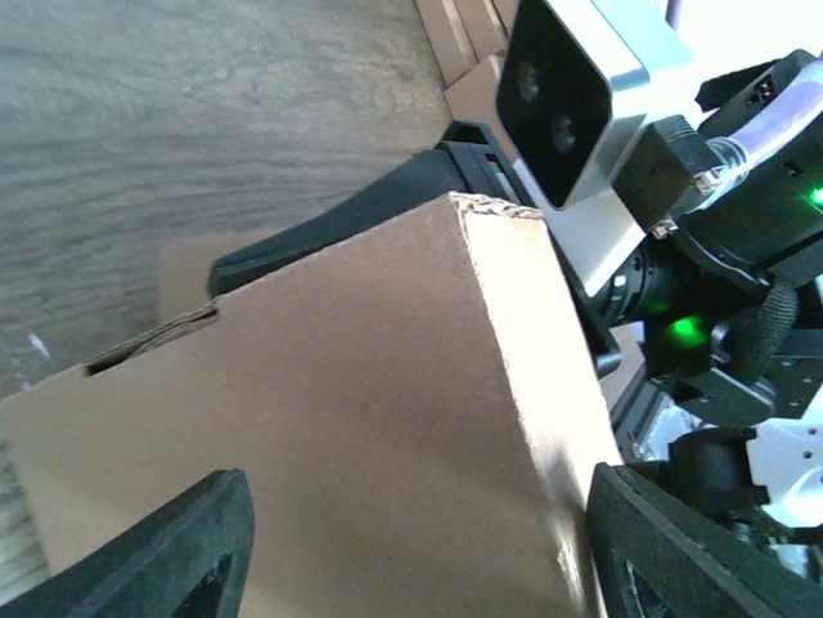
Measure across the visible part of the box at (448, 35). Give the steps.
True size ≈ 3.7 cm
Opposite edges: (431, 42), (464, 29)
Size in pixels = sqrt((464 - 431)^2 + (42 - 29)^2) = 35 px
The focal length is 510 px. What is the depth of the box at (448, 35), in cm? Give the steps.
Depth = focal length * true size / size in pixels = 510 * 3.7 / 35 = 53.9 cm
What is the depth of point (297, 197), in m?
0.338
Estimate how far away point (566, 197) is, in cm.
13.0
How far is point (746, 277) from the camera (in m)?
0.191
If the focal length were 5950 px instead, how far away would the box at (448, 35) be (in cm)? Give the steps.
Depth = focal length * true size / size in pixels = 5950 * 3.7 / 35 = 629.0 cm
